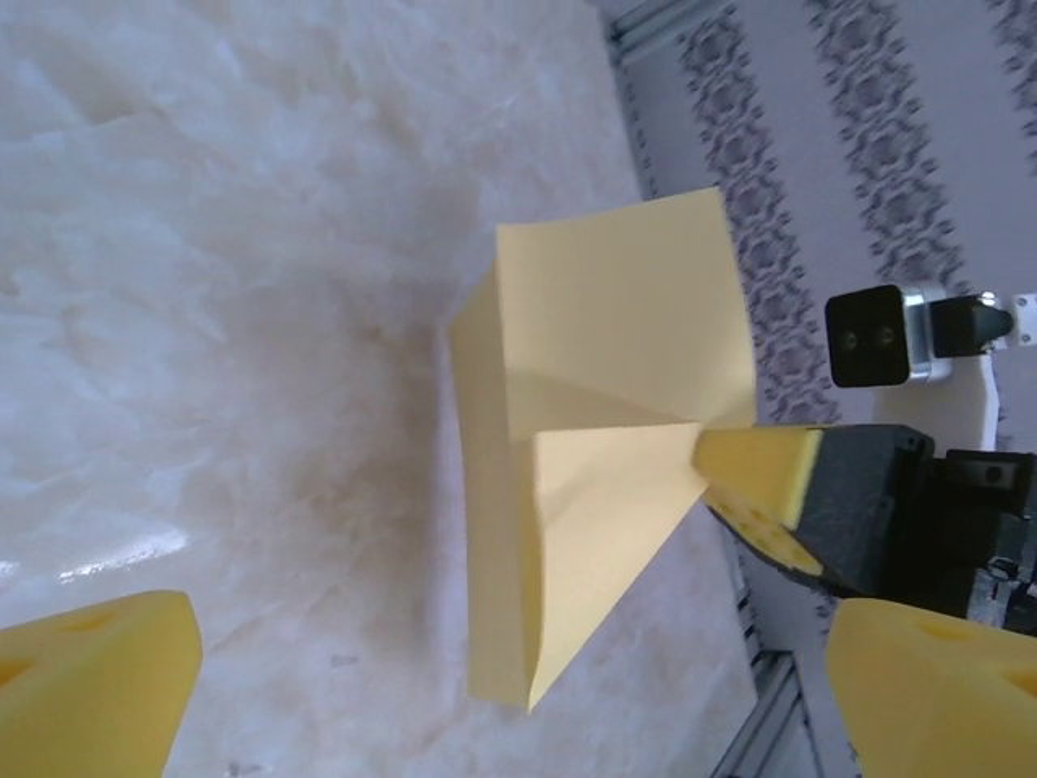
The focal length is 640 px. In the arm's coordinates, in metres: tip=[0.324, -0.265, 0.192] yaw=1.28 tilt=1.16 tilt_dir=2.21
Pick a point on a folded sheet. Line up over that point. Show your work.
Folded sheet: pixel (601, 438)
Where the gripper would land: (42, 630)
Gap right in the image ~ 0.094 m
Gap up in the image ~ 0.059 m
Image right, in the arm's axes = (cos(yaw), sin(yaw)) = (cos(1.28), sin(1.28)) = (0.287, 0.958)
Image up, in the arm's axes = (-sin(yaw), cos(yaw)) = (-0.958, 0.287)
Move = gap right * image right + gap up * image up = 0.094 * (0.287, 0.958) + 0.059 * (-0.958, 0.287) = (-0.030, 0.107) m
Target = tip + move = (0.324, -0.265) + (-0.030, 0.107) = (0.294, -0.158) m
Distance to move = sqrt((-0.030)**2 + 0.107**2) = 0.111 m
Already lined up (within 0.02 m)? 0.111 >= 0.02, so no
